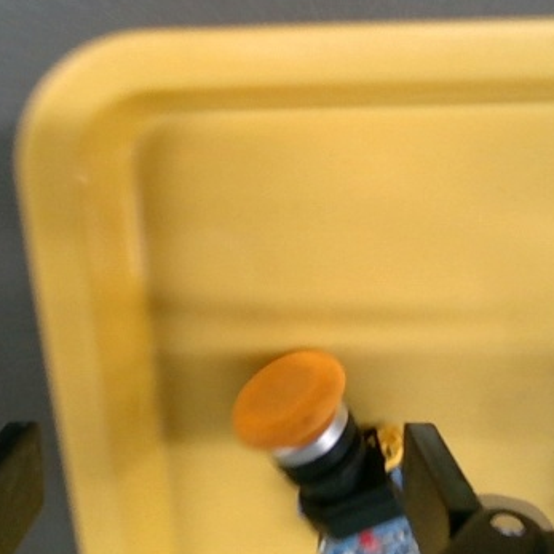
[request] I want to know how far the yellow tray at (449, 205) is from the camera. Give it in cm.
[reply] 19.6 centimetres
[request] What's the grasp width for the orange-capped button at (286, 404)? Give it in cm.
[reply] 4.0 centimetres
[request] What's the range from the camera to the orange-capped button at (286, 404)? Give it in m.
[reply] 0.195 metres
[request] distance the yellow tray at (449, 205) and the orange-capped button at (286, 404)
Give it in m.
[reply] 0.082 metres
